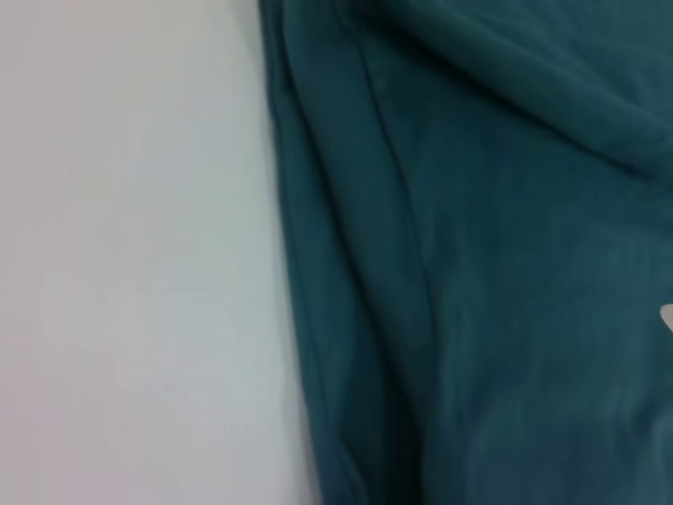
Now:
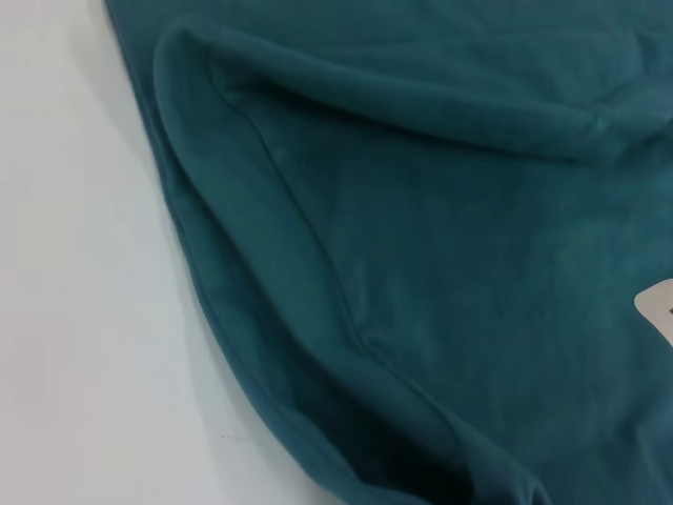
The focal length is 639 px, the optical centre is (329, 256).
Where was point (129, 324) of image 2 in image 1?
[216, 202]
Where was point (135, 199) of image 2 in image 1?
[240, 89]
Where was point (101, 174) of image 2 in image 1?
[215, 56]
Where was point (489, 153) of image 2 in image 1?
[565, 138]
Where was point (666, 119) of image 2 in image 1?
out of view
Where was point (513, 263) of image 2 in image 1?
[566, 245]
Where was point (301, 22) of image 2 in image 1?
out of view
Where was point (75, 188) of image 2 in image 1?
[189, 63]
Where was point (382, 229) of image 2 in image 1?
[456, 181]
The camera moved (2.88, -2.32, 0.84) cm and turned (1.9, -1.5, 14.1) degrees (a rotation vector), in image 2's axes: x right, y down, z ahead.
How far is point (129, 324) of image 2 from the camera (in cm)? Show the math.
In image 1: (216, 202)
Lens distortion: small
Corrected for the turn = (216, 202) rotated by (-1.9, 1.5, -14.1) degrees = (226, 250)
Shift in x = 226 - 129 = 97 px
Pixels from centre = 226 - 329 = -103 px
Depth = (focal length · move right - pixels from centre · move ahead) / shift = (639 · 2.88 - (-103) · 0.84) / 97 = (1840.32 - (-86.52)) / 97 = 1926.84 / 97 = 19.9 cm
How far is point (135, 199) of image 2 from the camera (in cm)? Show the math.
In image 1: (240, 89)
Lens distortion: small
Corrected for the turn = (240, 89) rotated by (-1.9, 1.5, -14.1) degrees = (222, 136)
Shift in x = 222 - 135 = 87 px
Pixels from centre = 222 - 329 = -107 px
Depth = (focal length · move right - pixels from centre · move ahead) / shift = (639 · 2.88 - (-107) · 0.84) / 87 = (1840.32 - (-89.88)) / 87 = 1930.2 / 87 = 22.2 cm
